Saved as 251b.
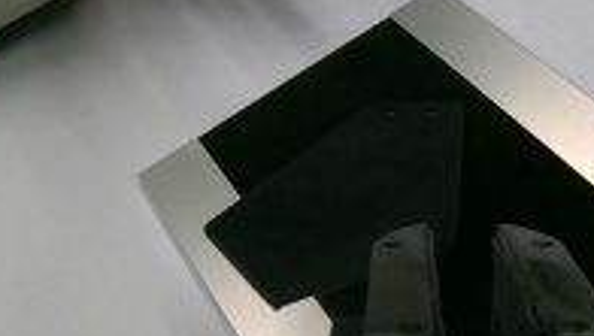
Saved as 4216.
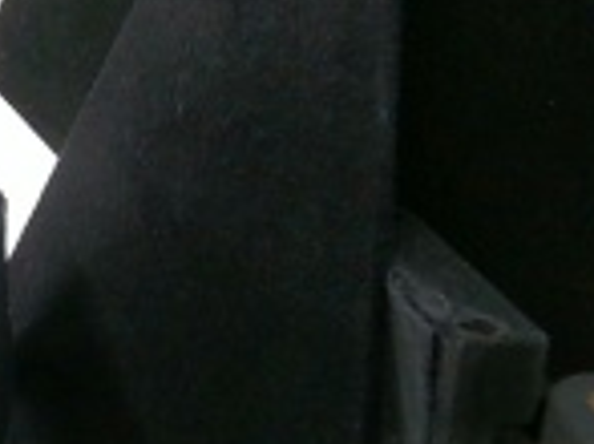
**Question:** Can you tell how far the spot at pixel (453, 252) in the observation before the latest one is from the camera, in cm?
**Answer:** 22.2 cm

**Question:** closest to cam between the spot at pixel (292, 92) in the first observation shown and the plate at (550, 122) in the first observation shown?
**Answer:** The plate at (550, 122) in the first observation shown

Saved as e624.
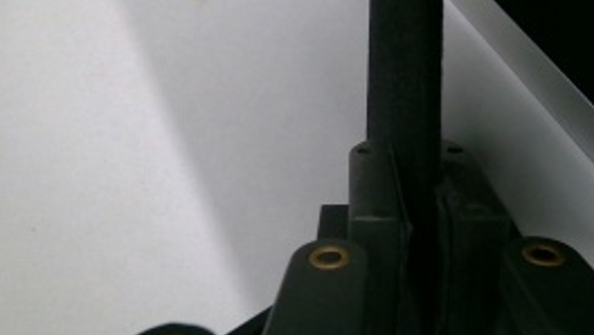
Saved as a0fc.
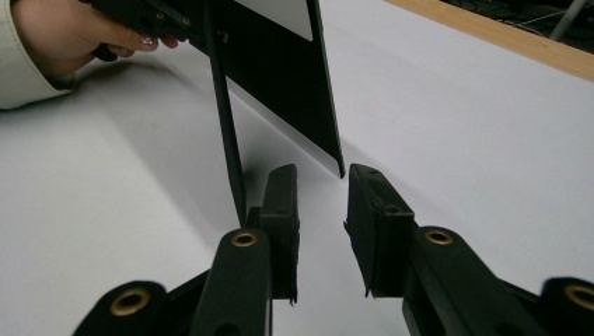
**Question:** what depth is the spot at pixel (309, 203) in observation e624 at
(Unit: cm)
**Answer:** 14.6 cm

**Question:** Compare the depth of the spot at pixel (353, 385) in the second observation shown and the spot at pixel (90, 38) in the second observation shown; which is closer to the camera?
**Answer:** The spot at pixel (353, 385) in the second observation shown

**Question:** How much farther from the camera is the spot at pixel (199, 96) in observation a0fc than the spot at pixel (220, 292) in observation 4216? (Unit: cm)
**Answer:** 21.8 cm

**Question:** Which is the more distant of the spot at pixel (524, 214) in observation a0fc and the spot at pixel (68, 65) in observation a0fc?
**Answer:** The spot at pixel (68, 65) in observation a0fc

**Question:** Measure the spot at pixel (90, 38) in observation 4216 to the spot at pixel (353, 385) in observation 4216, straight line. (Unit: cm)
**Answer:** 12.4 cm

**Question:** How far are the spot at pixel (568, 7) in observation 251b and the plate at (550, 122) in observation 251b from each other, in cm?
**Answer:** 6.5 cm

